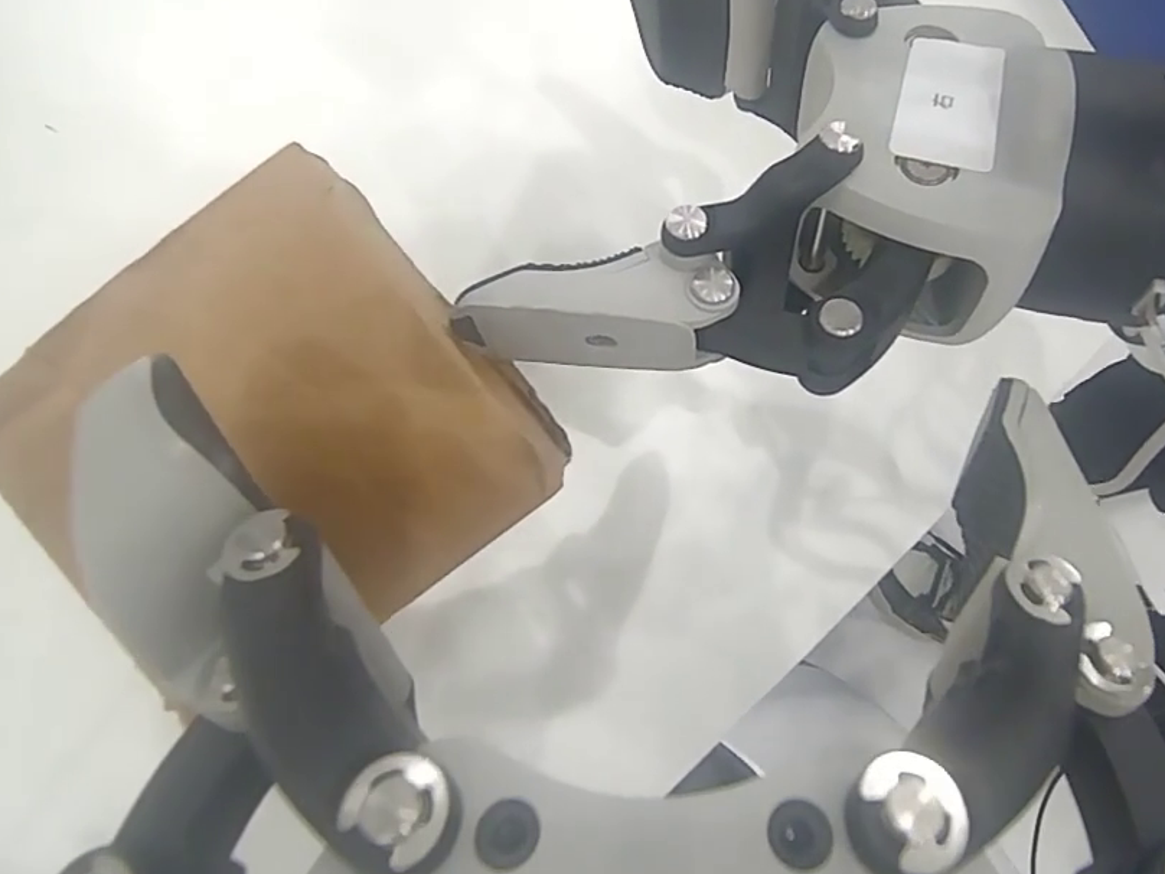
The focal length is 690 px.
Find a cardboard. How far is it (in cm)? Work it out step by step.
Pixel: (303, 326)
Edge pixels: (124, 271), (398, 607)
Size in the image = sqrt((398 - 124)^2 + (607 - 271)^2) = 434 px
Real size: about 7.6 cm
Distance = focal length * real size / size in the image = 690 * 7.6 / 434 = 12.1 cm
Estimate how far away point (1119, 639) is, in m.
0.080
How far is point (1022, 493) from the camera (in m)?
0.097
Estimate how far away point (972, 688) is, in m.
0.073
